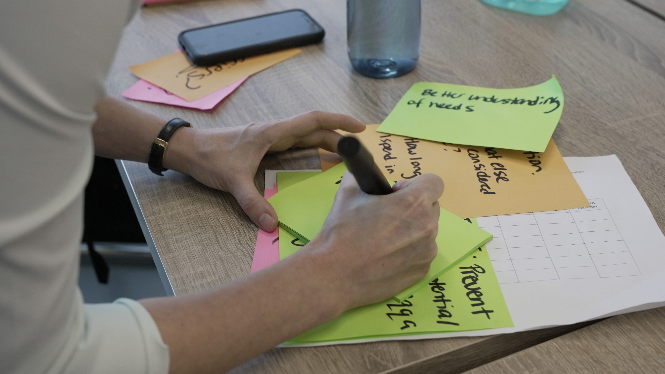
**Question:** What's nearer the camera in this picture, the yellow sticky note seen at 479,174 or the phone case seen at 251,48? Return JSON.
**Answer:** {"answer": "yellow sticky note"}

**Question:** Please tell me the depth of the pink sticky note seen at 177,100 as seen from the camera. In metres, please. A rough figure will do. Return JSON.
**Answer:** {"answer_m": 0.71}

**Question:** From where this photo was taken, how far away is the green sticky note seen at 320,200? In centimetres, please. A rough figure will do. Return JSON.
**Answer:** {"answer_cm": 59}

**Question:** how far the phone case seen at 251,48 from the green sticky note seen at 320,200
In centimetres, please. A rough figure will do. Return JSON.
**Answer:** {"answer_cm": 24}

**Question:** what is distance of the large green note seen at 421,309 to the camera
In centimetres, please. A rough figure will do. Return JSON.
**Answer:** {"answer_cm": 51}

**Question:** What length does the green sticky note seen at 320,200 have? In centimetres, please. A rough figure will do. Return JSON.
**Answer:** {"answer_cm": 16}

